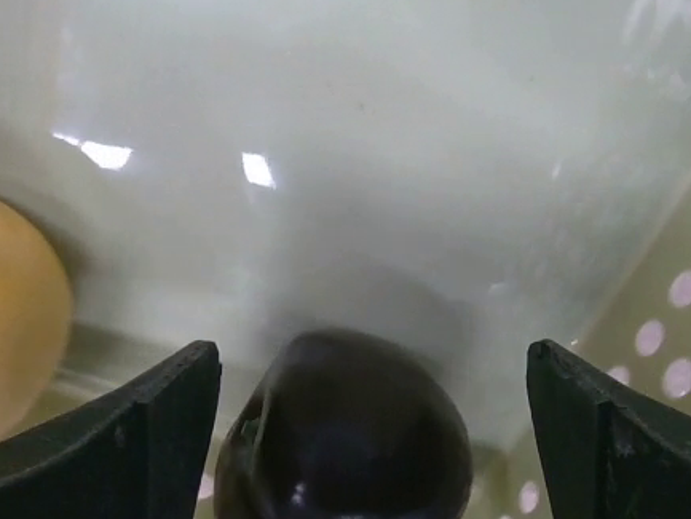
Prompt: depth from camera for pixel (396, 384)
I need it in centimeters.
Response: Roughly 15.5 cm.

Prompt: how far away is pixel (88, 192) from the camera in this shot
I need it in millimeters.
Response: Roughly 159 mm.

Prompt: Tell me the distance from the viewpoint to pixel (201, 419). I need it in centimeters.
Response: Roughly 13.4 cm.

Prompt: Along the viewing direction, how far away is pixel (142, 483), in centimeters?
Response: Roughly 10.1 cm.

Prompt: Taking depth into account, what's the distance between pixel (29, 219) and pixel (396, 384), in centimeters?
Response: Roughly 10.2 cm.

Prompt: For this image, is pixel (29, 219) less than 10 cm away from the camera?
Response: No.

